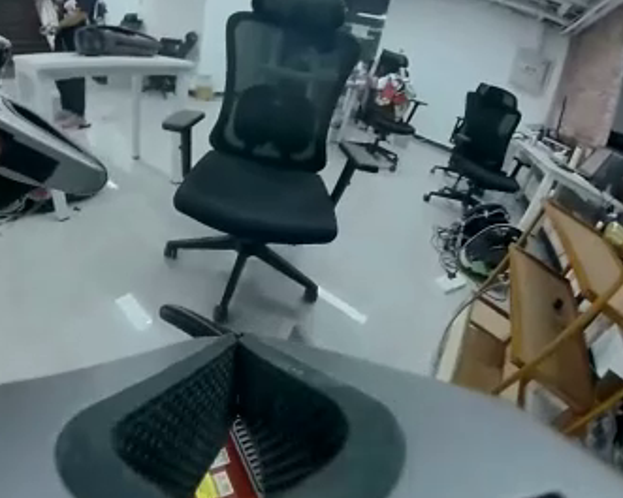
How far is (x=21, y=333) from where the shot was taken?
62.6 cm

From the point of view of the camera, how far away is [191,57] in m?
3.307

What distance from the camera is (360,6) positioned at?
3.770m

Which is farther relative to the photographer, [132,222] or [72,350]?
[132,222]

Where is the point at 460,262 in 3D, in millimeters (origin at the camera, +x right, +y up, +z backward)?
(889, -97, -1700)

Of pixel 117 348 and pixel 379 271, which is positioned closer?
pixel 117 348

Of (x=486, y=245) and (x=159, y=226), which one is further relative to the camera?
(x=486, y=245)

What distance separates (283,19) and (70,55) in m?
1.034

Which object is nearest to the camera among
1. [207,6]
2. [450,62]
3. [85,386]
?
[85,386]

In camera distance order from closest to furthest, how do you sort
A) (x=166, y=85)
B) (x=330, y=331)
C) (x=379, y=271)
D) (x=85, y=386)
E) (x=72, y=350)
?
(x=85, y=386), (x=72, y=350), (x=330, y=331), (x=379, y=271), (x=166, y=85)

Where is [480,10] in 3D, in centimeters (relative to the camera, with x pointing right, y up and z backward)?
(272.1, 327.9, -315.1)

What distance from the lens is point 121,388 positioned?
6.4 cm

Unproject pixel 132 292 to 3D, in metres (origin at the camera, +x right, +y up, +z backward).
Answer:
(-0.651, -0.185, -0.932)

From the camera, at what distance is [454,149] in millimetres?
2263

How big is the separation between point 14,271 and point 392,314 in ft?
5.179

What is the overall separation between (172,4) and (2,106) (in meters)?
4.899

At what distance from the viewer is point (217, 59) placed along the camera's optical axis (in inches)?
136.96

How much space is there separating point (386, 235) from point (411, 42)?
3843mm

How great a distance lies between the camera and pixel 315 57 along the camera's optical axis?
912mm

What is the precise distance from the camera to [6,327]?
60.7 cm

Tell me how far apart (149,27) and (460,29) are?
16.292 feet

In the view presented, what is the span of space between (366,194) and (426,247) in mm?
647

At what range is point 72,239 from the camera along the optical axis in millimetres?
980
